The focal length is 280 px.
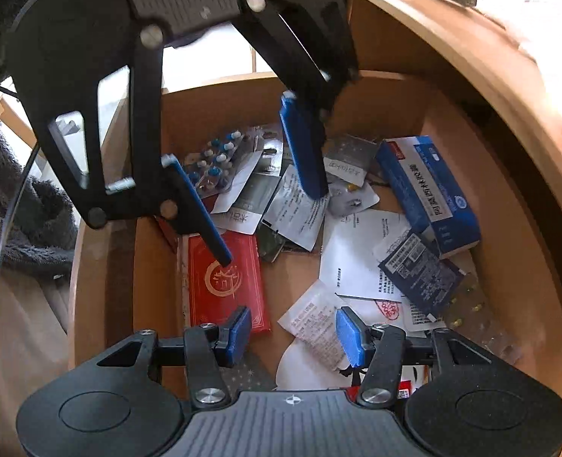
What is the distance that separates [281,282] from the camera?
26.5cm

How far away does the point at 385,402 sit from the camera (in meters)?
0.050

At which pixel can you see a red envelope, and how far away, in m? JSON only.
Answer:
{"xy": [223, 279], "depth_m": 0.232}

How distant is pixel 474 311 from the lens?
0.767 feet

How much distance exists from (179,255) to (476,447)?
26.2 centimetres

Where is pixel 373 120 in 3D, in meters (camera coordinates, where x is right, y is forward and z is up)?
(0.108, 0.302, 0.130)

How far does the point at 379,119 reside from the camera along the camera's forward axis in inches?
11.88

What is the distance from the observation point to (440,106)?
261 mm

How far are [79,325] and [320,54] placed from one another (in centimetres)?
19.4

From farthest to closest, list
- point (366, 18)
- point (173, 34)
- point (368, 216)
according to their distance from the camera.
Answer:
point (368, 216) → point (366, 18) → point (173, 34)

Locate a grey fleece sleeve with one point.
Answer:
(23, 210)

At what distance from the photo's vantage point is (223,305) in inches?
8.78

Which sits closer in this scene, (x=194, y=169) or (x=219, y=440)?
(x=219, y=440)

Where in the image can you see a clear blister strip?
[473, 316]

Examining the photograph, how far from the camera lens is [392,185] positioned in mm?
297

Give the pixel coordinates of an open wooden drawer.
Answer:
(355, 85)

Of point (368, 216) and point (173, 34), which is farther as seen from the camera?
point (368, 216)

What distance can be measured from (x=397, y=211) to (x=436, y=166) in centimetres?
7.0

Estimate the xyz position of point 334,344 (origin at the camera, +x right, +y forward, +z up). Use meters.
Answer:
(0.049, 0.237, -0.105)

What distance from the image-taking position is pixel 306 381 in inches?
8.90

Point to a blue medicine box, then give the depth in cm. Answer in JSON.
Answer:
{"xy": [431, 191], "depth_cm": 26.1}

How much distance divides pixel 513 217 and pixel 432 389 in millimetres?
230

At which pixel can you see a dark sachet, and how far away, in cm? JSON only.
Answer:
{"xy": [420, 271], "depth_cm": 25.6}
